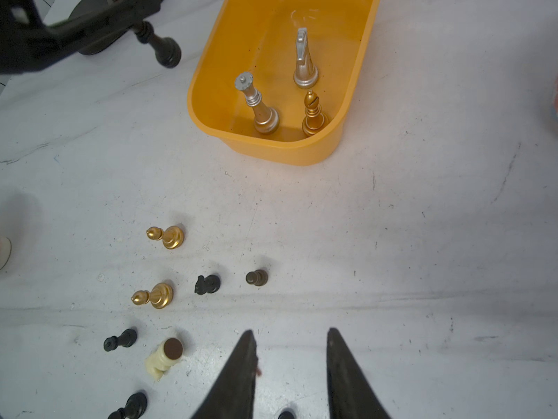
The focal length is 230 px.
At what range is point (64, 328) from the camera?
0.296 metres

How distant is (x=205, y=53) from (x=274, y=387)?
31.2cm

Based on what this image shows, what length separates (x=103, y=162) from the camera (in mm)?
351

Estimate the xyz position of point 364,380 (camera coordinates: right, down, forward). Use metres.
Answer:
(0.025, 0.046, 0.067)

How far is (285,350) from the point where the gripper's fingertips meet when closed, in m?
0.142

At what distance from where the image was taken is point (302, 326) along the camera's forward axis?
0.219m

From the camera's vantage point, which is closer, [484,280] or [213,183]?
[484,280]

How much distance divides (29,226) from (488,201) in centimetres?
57.6

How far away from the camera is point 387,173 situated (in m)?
0.231

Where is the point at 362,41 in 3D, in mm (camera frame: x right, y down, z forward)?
(74, -137, 202)

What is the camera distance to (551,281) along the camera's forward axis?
17.5cm

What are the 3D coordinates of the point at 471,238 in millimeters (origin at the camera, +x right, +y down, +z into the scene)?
(168, 24, 197)

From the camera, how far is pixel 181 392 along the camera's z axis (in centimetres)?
23.6

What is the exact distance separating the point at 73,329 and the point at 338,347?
0.353 meters

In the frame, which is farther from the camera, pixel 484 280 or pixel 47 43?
pixel 484 280

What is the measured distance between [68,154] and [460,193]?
525 mm

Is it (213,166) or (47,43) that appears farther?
(213,166)

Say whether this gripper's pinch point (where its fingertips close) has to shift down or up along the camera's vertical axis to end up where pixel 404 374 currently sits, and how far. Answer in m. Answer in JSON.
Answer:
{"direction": "down", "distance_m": 0.075}

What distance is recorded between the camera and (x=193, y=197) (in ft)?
0.954

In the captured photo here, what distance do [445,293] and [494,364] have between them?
0.179 ft

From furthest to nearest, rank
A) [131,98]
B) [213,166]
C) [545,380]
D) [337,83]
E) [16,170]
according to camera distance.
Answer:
[16,170], [131,98], [213,166], [337,83], [545,380]

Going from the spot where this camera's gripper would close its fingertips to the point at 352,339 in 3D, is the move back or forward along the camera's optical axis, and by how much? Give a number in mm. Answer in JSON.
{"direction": "forward", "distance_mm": 109}

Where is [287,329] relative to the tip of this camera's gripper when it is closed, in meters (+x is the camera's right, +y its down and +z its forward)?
(0.004, 0.055, 0.127)

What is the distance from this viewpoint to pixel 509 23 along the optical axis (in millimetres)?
233

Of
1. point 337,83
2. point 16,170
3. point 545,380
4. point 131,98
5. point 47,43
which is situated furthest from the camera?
point 16,170

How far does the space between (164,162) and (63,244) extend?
176 mm

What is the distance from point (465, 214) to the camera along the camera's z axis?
203 millimetres
